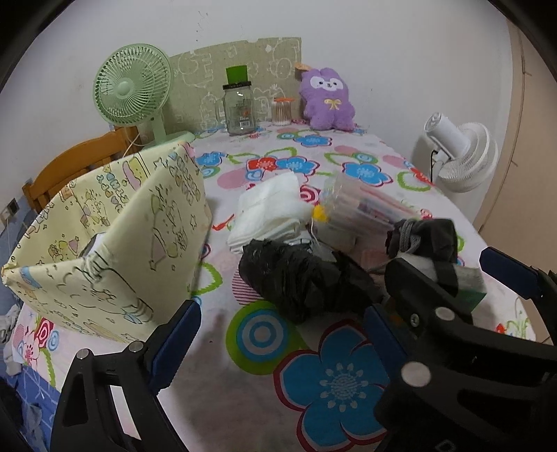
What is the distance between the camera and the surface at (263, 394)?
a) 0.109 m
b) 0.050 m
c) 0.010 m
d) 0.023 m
a)

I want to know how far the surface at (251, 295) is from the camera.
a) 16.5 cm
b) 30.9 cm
a)

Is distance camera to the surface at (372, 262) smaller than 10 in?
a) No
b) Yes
b)

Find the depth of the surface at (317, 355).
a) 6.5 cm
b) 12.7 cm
b)

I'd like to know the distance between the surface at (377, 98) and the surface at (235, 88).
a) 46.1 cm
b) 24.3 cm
a)

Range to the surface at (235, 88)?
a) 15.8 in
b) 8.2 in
a)

